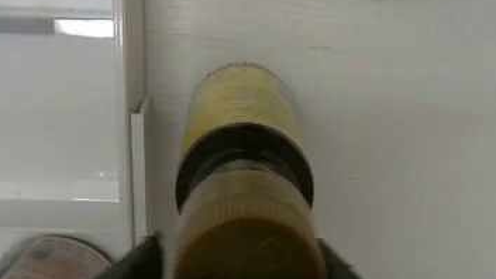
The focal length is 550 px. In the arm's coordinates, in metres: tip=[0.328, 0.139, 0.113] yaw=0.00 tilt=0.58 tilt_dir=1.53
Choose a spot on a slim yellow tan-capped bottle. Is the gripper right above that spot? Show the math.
Slim yellow tan-capped bottle: pixel (250, 272)
Where the gripper would land: (234, 251)
Offset right in the picture ≈ 0.003 m
Offset up in the picture ≈ 0.016 m (measured in the arm's xy plane; from this camera angle, the point appears below the landing spot)
Picture right, in the arm's axes = (cos(yaw), sin(yaw)) = (cos(0.00), sin(0.00)) = (1.000, 0.000)
Picture up, in the arm's axes = (-sin(yaw), cos(yaw)) = (0.000, 1.000)
Move = offset right * picture right + offset up * picture up = 0.003 * (1.000, 0.000) + 0.016 * (0.000, 1.000) = (0.003, 0.016) m
Goal = tip + move = (0.328, 0.139) + (0.003, 0.016) = (0.331, 0.155) m
Length of the move = sqrt(0.003^2 + 0.016^2) = 0.016 m
Lined up (within 0.02 m)? 0.016 < 0.02, so yes
